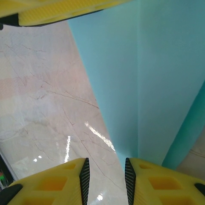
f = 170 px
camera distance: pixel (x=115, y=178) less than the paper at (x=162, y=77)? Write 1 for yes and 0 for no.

0

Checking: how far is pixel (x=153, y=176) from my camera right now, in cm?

6.8 centimeters

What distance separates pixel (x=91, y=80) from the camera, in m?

0.106 meters

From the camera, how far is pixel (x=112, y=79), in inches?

3.7 inches

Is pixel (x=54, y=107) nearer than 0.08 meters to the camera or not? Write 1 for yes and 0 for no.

0

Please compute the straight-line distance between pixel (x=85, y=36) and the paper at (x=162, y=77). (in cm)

5.3 centimeters

